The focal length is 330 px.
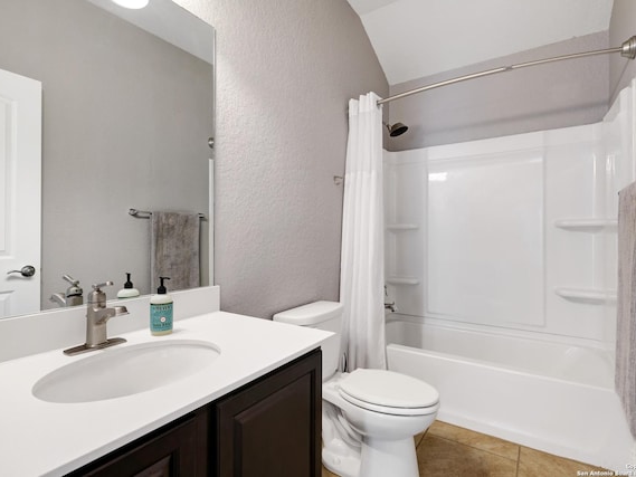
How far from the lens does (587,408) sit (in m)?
1.63

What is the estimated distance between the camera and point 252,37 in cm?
158

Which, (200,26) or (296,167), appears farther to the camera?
(296,167)

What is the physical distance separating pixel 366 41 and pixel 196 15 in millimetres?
1657

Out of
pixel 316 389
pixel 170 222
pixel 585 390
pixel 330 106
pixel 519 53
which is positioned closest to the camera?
pixel 316 389

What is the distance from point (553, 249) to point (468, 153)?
2.94 ft

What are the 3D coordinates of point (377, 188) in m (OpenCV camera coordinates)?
(0.37, -0.31, 2.09)

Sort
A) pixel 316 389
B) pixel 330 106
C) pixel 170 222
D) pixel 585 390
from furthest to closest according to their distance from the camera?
pixel 330 106 → pixel 585 390 → pixel 170 222 → pixel 316 389

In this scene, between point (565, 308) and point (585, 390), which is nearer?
point (585, 390)

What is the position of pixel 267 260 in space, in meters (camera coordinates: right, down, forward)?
(-0.25, 0.11, 1.67)

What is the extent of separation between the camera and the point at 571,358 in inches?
83.6

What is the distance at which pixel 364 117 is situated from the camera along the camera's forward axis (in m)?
2.16

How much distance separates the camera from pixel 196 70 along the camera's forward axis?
1348 mm

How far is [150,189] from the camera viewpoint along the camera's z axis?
1.21m

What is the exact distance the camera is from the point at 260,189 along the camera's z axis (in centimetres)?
163

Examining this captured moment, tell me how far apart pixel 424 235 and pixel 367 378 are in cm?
155

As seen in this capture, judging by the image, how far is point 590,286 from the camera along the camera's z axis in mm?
2175

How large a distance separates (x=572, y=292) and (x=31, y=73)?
288 cm

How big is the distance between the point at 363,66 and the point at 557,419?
8.32 ft

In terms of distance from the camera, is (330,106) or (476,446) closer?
(476,446)

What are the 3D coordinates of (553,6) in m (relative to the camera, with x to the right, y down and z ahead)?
(1.54, -1.52, 2.20)

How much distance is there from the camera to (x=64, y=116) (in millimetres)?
982

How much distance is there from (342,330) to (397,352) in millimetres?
382
